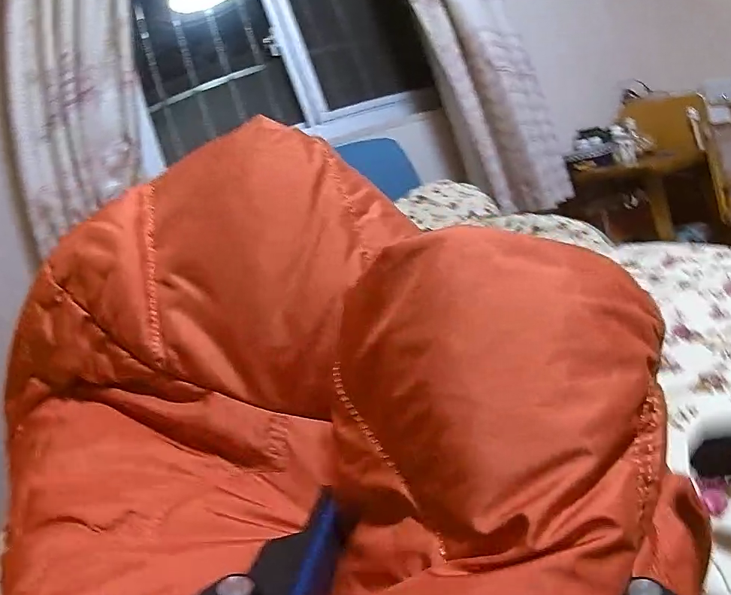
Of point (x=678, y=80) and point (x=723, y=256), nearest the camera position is point (x=723, y=256).
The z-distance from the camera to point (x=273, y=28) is 1.45 metres.
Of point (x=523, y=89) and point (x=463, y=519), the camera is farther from point (x=523, y=89).
